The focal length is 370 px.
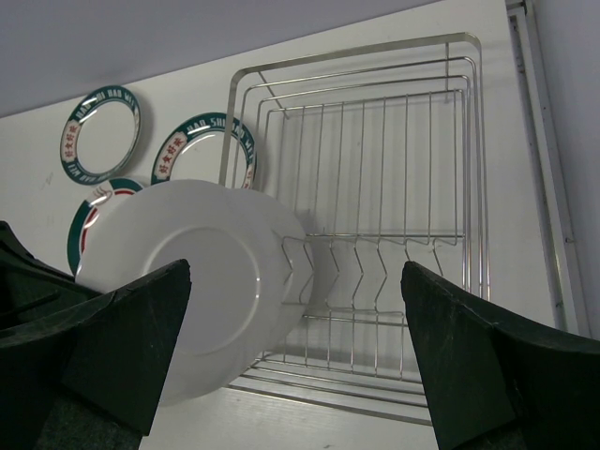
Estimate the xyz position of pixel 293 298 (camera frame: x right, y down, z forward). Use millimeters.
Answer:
(-15, 86, 419)

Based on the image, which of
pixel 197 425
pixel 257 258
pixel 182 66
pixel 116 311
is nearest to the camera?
pixel 116 311

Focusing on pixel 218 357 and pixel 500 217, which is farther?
pixel 500 217

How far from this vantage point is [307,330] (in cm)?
49.2

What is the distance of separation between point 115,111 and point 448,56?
599 mm

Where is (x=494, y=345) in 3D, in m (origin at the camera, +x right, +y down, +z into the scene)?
(0.038, 0.025, 0.075)

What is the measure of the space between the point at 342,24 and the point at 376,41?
0.224ft

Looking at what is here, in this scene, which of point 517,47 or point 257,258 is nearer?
point 257,258

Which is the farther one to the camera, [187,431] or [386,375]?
[187,431]

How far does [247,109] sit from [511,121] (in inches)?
15.21

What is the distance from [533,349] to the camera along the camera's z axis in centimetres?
6.3

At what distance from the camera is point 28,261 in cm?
28.0

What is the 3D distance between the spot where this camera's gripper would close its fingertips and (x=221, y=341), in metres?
0.21

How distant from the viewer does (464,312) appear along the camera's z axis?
0.296 feet

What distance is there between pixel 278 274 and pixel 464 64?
374 millimetres

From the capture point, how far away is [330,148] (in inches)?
21.00

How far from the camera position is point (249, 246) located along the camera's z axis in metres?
0.35

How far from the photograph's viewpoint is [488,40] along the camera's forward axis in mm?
486

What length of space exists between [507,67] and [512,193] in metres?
0.17

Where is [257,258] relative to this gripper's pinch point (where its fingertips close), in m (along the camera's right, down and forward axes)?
(-0.043, 0.016, 0.208)

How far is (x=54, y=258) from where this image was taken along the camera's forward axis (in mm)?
694

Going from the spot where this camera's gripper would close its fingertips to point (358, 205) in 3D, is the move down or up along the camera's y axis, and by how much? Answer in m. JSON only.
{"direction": "up", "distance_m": 0.042}

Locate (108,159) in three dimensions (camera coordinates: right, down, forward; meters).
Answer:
(-0.374, -0.119, 0.687)

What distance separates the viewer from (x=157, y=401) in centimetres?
11.9

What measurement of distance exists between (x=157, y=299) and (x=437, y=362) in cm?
8.9

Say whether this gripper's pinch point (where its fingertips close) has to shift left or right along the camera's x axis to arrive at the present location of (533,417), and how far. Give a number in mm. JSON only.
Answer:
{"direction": "right", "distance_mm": 45}

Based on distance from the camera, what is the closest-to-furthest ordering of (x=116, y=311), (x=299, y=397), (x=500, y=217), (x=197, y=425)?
1. (x=116, y=311)
2. (x=500, y=217)
3. (x=299, y=397)
4. (x=197, y=425)
